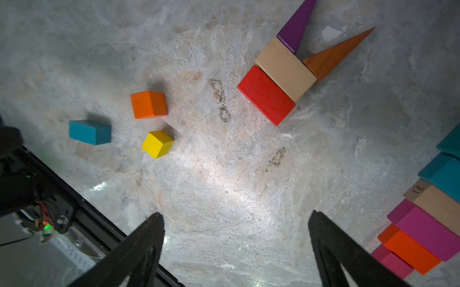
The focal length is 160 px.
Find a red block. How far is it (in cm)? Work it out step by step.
Pixel: (266, 96)
Edges: (245, 75), (286, 115)
Apparent span = √((286 − 245)² + (115 − 75)²) = 57 px
Real span ≈ 5.8 cm
Depth = focal length × real span / apparent span = 160 × 5.8 / 57 = 16.3 cm
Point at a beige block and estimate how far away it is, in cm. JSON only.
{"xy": [285, 67], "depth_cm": 16.1}
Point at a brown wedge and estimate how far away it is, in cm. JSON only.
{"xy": [333, 55], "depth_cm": 15.5}
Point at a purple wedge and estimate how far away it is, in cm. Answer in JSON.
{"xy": [295, 27], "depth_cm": 16.0}
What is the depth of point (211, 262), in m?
0.236
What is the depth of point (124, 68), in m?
0.226
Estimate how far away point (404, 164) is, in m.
0.177
